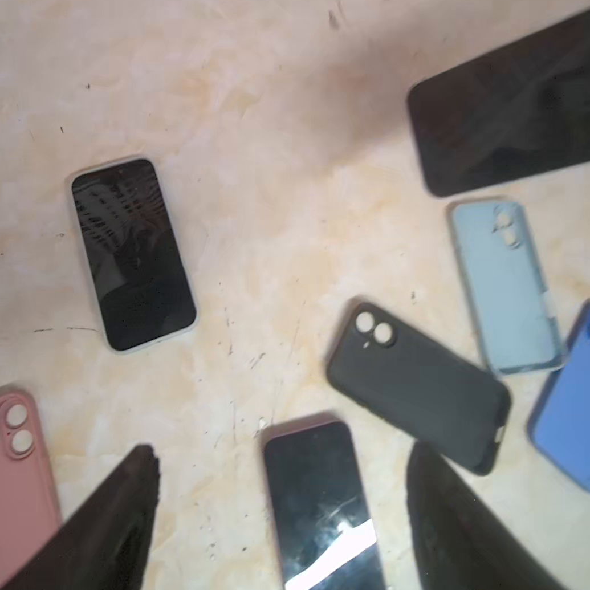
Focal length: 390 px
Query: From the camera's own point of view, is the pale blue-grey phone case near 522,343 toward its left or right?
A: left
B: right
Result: B
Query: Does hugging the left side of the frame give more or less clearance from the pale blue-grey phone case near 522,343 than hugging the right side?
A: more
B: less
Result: A
